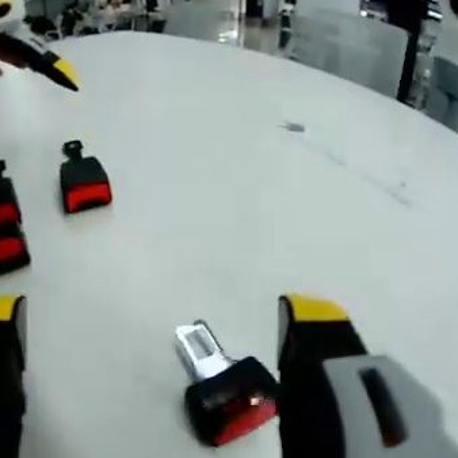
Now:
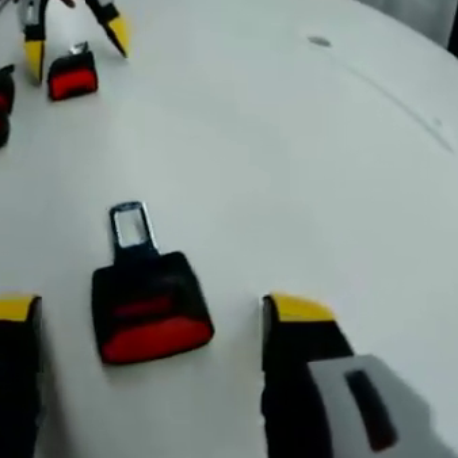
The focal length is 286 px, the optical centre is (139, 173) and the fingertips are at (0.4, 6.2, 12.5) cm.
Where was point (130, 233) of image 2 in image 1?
[199, 350]
